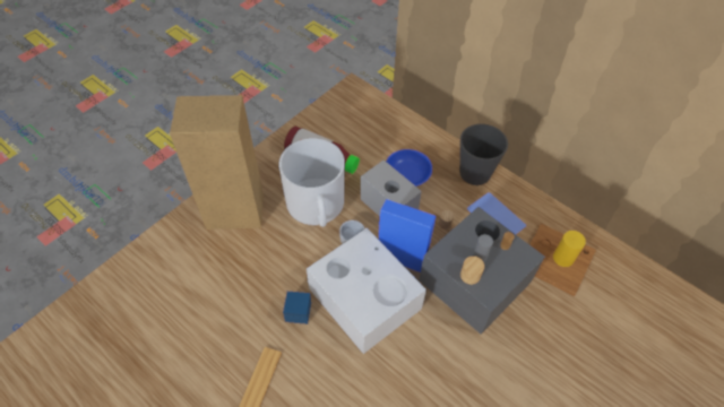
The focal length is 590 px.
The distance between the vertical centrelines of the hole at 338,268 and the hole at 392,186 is 17 cm.
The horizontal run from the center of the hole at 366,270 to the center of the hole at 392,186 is 15 cm.
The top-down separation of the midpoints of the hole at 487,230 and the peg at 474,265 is 8 cm.
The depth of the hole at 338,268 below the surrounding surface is 2 cm.
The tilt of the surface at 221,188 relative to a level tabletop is 90°.
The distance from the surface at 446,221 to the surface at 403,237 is 12 cm.
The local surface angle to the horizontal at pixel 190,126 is 0°.
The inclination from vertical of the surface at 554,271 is 89°.
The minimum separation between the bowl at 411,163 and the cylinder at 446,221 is 7 cm.
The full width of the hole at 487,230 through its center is 4 cm.
